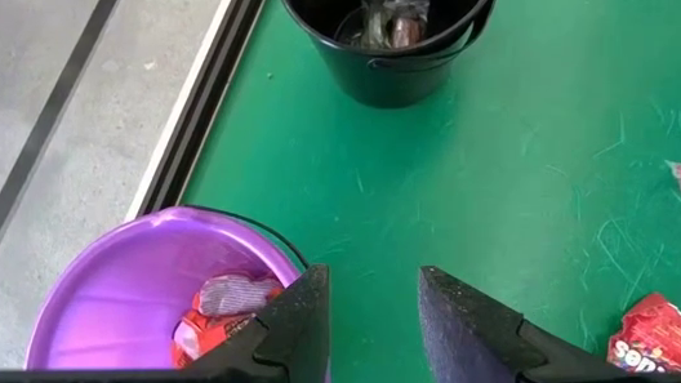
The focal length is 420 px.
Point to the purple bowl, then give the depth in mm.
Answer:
(129, 290), 267 mm

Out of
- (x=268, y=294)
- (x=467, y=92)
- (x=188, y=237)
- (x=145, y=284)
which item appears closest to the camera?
(x=188, y=237)

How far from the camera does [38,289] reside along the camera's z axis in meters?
1.28

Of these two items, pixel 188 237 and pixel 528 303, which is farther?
pixel 528 303

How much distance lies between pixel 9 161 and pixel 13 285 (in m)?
0.43

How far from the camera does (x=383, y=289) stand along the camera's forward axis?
1.089 feet

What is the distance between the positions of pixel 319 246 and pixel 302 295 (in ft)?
0.87

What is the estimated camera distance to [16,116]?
1455mm

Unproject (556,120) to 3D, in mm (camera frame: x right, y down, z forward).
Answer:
(177, -58, 344)

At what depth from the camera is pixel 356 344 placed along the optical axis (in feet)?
1.06

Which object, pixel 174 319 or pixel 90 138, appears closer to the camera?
pixel 174 319

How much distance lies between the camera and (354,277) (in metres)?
0.34

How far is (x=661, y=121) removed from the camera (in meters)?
0.33

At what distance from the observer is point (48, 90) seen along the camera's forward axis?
1461mm

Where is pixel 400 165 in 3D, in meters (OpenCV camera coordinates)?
(0.050, -0.022, 0.355)

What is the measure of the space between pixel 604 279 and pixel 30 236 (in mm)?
1583

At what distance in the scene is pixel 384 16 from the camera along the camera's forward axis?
364mm

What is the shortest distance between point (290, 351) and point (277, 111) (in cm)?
34.1
